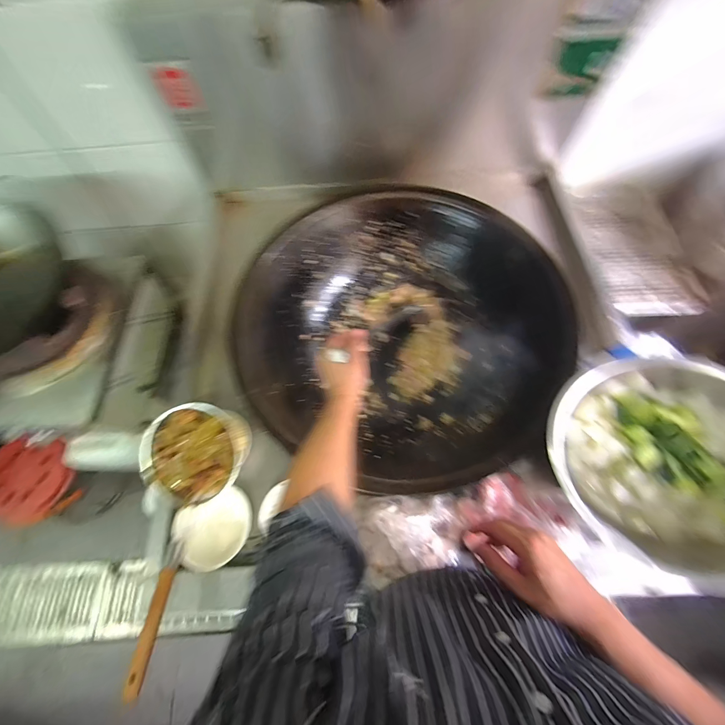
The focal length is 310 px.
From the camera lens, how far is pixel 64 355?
86.7 cm

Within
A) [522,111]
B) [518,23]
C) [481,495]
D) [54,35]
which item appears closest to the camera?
[481,495]

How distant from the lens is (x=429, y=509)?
23.91 inches

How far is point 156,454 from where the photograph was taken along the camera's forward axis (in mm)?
616

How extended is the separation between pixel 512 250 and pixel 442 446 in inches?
22.77

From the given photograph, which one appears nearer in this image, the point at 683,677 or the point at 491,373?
the point at 683,677

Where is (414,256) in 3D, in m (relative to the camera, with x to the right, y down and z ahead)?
(0.173, -0.350, 1.032)

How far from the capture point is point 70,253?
3.122ft

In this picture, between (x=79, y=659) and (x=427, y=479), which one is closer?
(x=427, y=479)

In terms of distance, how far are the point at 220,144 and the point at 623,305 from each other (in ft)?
5.188

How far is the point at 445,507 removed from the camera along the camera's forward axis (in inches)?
24.07

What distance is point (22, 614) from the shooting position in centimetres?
126.9

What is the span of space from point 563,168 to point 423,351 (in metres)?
1.726

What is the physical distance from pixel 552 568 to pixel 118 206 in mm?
1421

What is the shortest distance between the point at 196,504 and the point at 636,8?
1383 millimetres

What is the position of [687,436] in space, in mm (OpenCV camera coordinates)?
(611, 138, 590)

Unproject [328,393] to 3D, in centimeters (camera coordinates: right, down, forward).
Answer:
(-5.7, 5.3, 52.9)

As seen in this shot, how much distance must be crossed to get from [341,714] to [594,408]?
691 mm

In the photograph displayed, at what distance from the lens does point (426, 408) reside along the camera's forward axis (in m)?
0.902

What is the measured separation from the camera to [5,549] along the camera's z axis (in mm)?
1322

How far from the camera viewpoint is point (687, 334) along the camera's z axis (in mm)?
1321

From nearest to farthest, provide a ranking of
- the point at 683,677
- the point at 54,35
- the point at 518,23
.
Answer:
1. the point at 683,677
2. the point at 54,35
3. the point at 518,23

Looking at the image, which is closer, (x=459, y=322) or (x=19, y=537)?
(x=459, y=322)
